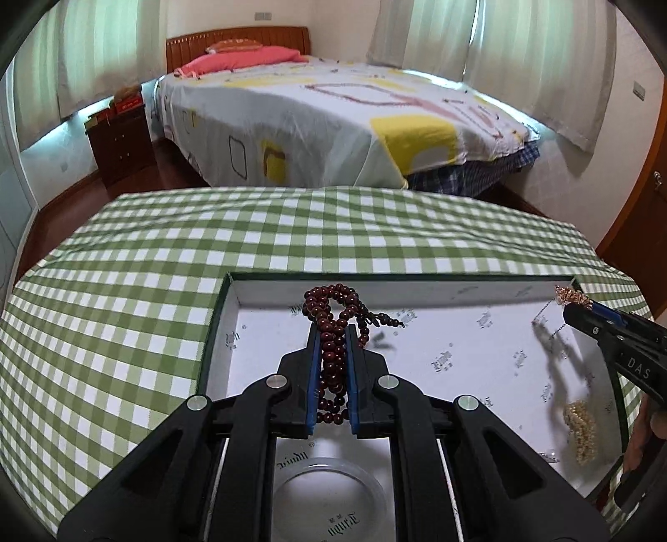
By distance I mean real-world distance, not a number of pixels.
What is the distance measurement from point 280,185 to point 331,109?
0.659 ft

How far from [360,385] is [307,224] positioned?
194 millimetres

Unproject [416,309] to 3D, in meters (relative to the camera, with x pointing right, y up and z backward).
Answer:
(0.063, -0.031, -0.188)

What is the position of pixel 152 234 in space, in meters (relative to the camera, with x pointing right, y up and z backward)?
(-0.192, 0.037, -0.220)

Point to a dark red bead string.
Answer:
[334, 317]

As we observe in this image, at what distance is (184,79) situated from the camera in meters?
1.02

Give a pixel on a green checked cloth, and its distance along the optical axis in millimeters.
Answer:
(125, 292), 175 millimeters

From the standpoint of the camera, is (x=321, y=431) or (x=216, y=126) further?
(x=216, y=126)

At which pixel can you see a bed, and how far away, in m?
[325, 109], 0.327 m

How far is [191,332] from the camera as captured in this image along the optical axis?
6.40 inches

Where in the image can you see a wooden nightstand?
[121, 138]

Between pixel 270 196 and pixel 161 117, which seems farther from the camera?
pixel 161 117

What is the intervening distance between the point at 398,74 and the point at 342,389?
1.64 metres

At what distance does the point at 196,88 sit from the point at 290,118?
2.269ft

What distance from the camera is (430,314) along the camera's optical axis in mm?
187

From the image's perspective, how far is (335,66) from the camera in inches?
46.63

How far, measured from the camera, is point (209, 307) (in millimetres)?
177

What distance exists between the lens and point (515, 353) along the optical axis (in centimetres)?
16.4

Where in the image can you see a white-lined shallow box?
(234, 309)

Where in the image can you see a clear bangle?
[329, 496]

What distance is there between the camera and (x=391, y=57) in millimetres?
1325

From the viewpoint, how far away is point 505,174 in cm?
89.4

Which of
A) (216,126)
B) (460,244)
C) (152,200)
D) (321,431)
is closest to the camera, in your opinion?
(321,431)
